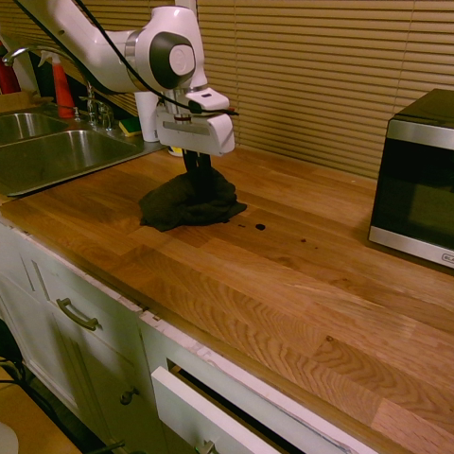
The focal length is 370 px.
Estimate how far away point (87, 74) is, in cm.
61.1
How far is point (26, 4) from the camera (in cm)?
47.6
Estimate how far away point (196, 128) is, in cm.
71.1
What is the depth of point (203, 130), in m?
0.698
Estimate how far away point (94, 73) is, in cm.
60.6
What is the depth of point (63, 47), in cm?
56.6
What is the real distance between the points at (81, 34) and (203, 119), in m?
0.223
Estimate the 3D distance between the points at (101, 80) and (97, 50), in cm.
4.6
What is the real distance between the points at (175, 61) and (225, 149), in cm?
17.1
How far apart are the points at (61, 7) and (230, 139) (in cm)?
31.6
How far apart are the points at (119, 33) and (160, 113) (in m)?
0.192
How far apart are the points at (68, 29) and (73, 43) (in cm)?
2.2
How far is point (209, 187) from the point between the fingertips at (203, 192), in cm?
2.1
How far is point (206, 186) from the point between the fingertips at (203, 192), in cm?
2.5
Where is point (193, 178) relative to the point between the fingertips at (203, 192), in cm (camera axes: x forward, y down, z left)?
-1.4, -2.9, 2.0
